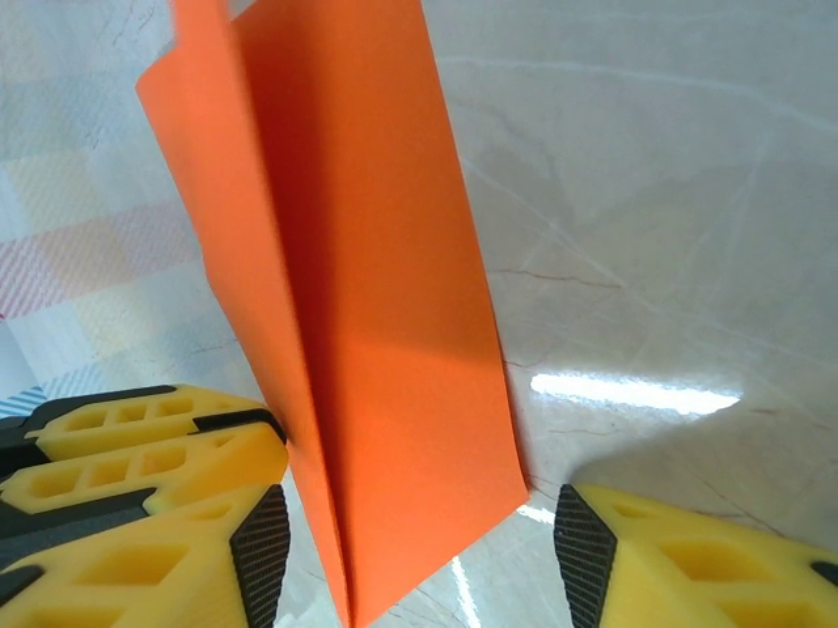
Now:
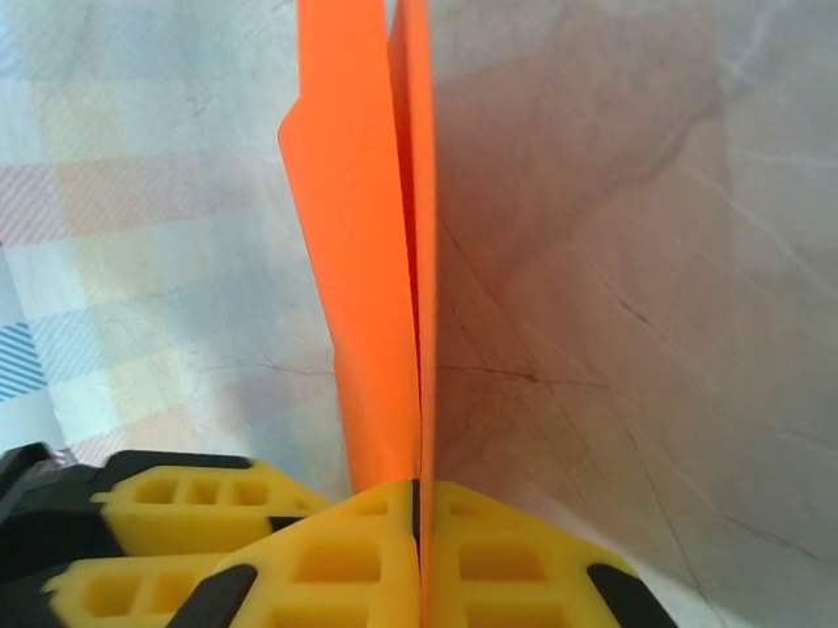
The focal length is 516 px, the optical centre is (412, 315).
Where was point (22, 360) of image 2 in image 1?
hidden
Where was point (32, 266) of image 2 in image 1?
[31, 331]
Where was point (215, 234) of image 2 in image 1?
[136, 249]
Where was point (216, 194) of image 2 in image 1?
[127, 213]
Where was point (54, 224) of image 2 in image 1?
[35, 284]
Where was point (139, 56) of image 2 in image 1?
[48, 113]
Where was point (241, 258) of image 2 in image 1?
[157, 263]
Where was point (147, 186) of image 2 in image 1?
[84, 224]
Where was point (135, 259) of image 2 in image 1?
[95, 293]
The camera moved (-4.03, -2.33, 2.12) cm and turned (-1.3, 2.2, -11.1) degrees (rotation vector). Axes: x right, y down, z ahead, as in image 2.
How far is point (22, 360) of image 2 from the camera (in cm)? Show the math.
Match in image 1: hidden, so can't triangulate
Depth by eye: about 57.9 cm
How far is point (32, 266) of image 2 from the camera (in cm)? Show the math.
Match in image 1: (31, 331)
Lens distortion: small
With the camera's turn undone = (31, 331) rotated by (1.3, -2.2, 11.1) degrees = (4, 242)
Parallax in x = 4 - 32 = -28 px
Pixels from centre = 4 - 412 = -408 px
Depth = (focal length * move right - pixels from centre * move ahead) / parallax = (516 * (-4.03) - (-408) * 2.12) / (-28) = (-2079.48 - (-864.96)) / (-28) = -1214.52 / (-28) = 43.4 cm
